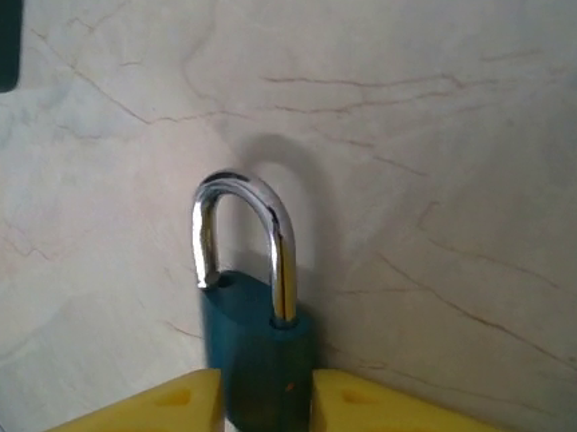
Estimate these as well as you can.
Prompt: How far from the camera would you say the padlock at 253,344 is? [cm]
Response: 8.6 centimeters

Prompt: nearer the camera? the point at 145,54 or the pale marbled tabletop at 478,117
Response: the pale marbled tabletop at 478,117

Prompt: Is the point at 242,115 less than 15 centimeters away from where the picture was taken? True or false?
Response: true

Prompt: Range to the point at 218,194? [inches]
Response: 3.4 inches

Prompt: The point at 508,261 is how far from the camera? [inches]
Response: 2.5 inches

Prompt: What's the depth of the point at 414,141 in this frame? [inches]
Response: 2.6 inches

